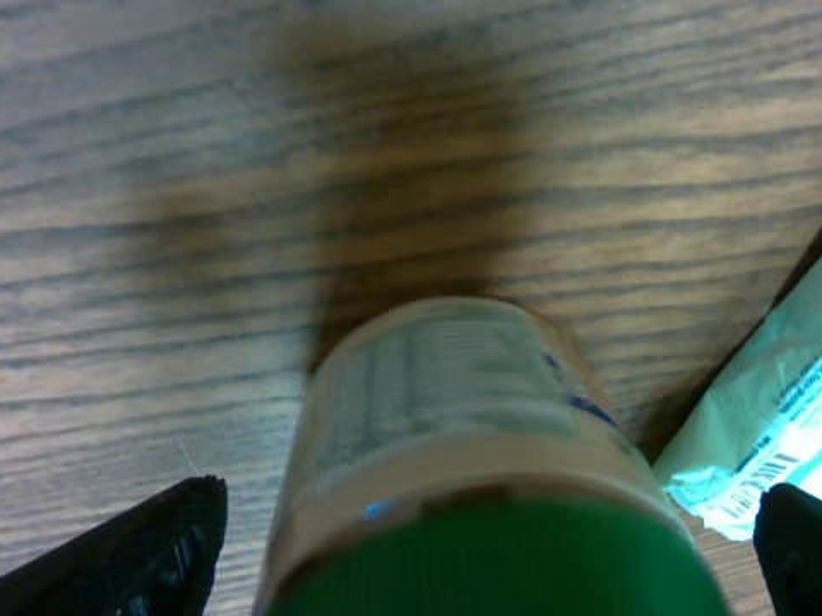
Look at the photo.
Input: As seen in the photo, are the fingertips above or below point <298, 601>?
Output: In the photo, the fingertips are above point <298, 601>.
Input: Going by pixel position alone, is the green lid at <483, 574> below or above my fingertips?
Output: In the photo, the green lid at <483, 574> is below the fingertips.
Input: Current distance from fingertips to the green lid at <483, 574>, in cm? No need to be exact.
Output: 4 centimeters from the fingertips.
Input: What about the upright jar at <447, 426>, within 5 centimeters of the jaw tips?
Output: yes
